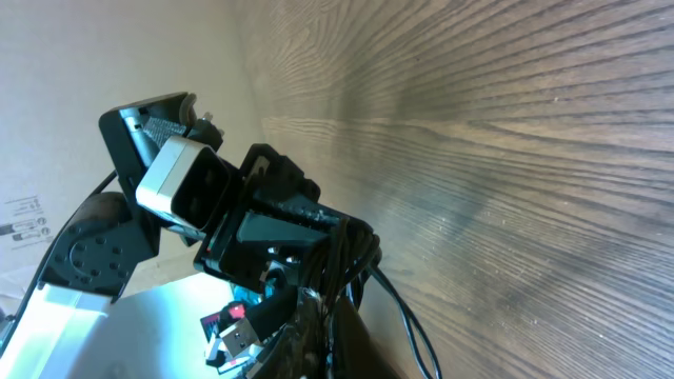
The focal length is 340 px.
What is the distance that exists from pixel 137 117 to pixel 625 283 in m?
0.32

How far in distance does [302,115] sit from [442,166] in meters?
0.34

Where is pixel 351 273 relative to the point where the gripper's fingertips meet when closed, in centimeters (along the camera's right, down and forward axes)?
(0.9, 1.1, 8.7)

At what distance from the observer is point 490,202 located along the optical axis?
0.23 m

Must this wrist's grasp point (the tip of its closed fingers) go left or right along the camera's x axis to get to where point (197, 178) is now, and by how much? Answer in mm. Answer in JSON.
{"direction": "left", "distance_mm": 76}

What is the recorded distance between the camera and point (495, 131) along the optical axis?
215 millimetres

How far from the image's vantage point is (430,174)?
290 millimetres

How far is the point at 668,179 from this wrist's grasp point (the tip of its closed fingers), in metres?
0.15

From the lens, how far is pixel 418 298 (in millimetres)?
368

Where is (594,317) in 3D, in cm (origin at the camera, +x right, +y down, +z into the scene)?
(14.4, 7.2, 18.7)

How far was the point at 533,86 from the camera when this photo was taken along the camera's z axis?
0.18 m

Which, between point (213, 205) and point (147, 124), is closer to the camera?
point (213, 205)

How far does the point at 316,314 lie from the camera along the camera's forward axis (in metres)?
0.08

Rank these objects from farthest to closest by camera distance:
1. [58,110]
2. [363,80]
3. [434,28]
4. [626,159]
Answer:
[58,110]
[363,80]
[434,28]
[626,159]

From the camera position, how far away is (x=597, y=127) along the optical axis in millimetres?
160

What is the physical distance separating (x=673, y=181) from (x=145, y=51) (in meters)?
0.91

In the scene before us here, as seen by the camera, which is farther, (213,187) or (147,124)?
(147,124)

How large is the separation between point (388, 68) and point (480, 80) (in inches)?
4.21

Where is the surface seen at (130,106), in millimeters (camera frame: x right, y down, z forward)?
(-149, -59, 248)

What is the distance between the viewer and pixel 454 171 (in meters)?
0.26

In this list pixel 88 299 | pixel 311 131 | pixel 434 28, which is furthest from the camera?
pixel 311 131

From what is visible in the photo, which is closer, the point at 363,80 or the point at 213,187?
the point at 213,187

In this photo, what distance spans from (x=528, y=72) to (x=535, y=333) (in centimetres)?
17.1

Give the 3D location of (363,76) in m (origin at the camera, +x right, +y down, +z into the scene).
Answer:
(0.030, -0.114, 0.347)

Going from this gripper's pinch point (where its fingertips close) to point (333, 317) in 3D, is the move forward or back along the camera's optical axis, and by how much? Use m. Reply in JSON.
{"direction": "back", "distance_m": 0.017}

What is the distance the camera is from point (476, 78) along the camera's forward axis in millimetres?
217

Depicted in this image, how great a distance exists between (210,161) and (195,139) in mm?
15
